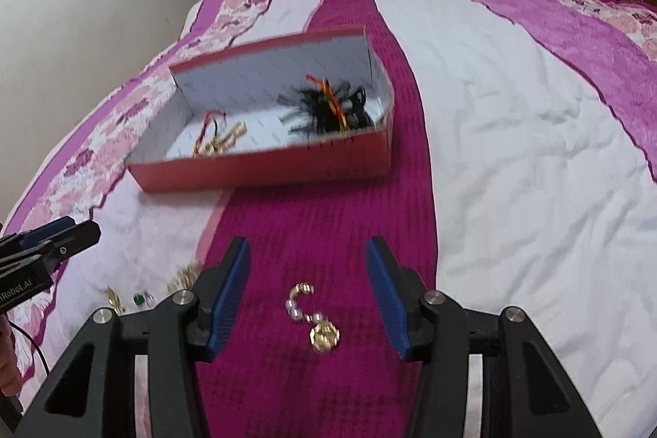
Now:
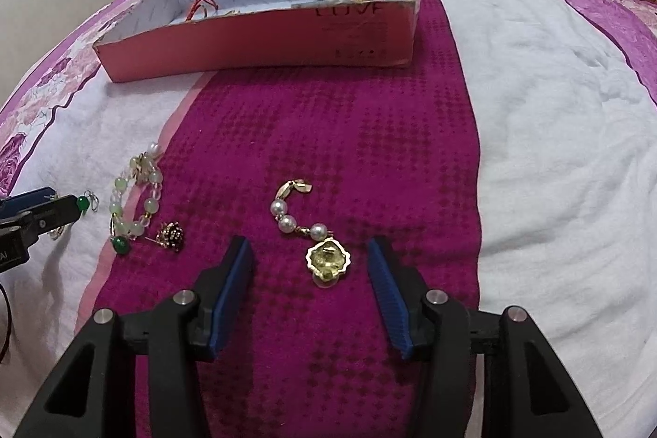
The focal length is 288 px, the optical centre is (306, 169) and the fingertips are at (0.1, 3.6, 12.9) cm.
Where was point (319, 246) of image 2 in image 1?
[318, 326]
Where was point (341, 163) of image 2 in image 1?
[334, 269]
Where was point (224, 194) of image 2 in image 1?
[253, 297]
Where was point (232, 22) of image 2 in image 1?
[243, 159]
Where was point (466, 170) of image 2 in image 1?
[427, 267]
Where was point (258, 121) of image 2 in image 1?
[272, 240]
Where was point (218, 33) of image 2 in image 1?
[232, 165]
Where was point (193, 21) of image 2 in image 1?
[210, 153]
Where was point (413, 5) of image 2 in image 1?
[385, 131]
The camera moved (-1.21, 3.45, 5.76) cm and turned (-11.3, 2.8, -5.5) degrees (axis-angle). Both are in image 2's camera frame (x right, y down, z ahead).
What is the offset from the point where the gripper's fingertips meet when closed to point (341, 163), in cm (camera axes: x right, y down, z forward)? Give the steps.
Same point in image 1: (334, 269)
Lens distortion: too large to triangulate
Estimated depth ~ 13.4 cm
Right of the camera = (x - centre x) * depth / focal length = (341 - 306) * 13.4 / 288 = 1.6 cm
Down from the camera = (y - centre y) * depth / focal length = (163 - 169) * 13.4 / 288 = -0.3 cm
From the fingertips = (right, down, depth) - fingertips = (1.6, -0.3, 13.4) - (0.1, 3.6, 12.9) = (1.5, -3.9, 0.5) cm
Between the fingers? no
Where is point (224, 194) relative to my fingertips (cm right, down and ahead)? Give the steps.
Same point in image 1: (253, 297)
Lens distortion: too large to triangulate
Estimated depth ~ 13.3 cm
Right of the camera = (x - centre x) * depth / focal length = (224 - 306) * 13.3 / 288 = -3.8 cm
Down from the camera = (y - centre y) * depth / focal length = (194 - 169) * 13.3 / 288 = 1.2 cm
From the fingertips = (right, down, depth) - fingertips = (-3.8, 1.2, 13.3) - (0.1, 3.6, 12.9) = (-3.9, -2.4, 0.4) cm
Between the fingers? no
